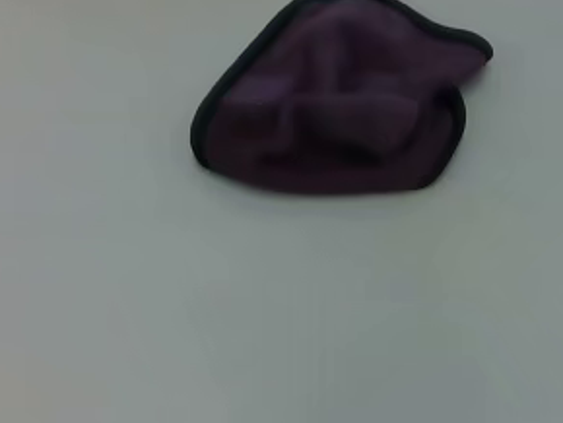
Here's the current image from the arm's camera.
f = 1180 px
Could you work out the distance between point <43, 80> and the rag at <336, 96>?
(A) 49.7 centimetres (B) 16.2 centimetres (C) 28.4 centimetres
(B)
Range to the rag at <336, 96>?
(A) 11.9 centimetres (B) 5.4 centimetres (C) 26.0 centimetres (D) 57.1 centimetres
(D)
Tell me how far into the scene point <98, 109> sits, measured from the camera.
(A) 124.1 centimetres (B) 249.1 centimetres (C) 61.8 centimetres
(C)
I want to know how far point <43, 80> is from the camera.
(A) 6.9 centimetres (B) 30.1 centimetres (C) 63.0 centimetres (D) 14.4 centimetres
(C)
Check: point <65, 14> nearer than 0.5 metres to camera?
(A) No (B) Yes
(A)
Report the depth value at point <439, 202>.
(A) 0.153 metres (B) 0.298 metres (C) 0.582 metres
(C)
